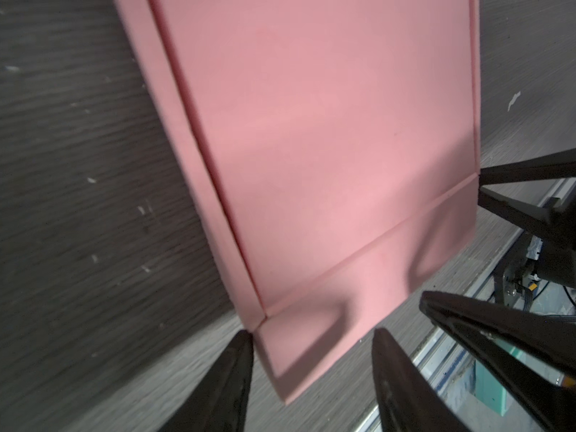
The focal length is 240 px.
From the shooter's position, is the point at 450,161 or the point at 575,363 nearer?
the point at 575,363

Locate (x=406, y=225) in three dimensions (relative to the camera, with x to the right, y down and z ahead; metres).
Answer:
(0.057, 0.004, 0.110)

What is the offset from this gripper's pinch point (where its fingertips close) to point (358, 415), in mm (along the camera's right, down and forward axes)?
(46, 95, 90)

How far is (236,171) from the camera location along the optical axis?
70mm

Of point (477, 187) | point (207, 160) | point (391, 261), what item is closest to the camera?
point (207, 160)

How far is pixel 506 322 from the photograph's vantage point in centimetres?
8.5

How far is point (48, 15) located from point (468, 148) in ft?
0.588

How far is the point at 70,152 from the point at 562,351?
0.172m

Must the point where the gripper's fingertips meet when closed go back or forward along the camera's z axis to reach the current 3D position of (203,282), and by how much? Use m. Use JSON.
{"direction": "forward", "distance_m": 0.018}

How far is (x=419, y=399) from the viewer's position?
2.20 inches

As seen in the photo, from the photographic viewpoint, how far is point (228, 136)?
0.067m

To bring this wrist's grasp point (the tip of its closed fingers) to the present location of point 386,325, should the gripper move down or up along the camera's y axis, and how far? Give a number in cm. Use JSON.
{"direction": "down", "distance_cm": 3.3}

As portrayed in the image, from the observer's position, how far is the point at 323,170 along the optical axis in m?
0.083

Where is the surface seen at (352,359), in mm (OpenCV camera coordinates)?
(47, 95, 172)

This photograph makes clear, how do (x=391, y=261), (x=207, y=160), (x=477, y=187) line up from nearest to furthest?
(x=207, y=160) < (x=391, y=261) < (x=477, y=187)

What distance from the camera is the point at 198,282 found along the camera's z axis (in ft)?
0.368

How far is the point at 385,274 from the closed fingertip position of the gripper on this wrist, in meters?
0.045

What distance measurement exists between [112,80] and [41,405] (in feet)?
0.353

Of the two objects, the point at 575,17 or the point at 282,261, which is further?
the point at 575,17

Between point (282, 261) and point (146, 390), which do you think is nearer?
point (282, 261)

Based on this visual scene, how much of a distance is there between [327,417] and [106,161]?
189 millimetres

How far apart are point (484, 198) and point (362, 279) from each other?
11.6 cm

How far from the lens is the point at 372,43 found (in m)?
0.083

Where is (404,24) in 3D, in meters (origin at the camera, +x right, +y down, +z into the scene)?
(0.046, -0.071, 0.089)

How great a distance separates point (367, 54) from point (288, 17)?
32 mm

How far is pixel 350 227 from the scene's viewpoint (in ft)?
0.307

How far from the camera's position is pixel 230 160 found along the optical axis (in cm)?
6.8
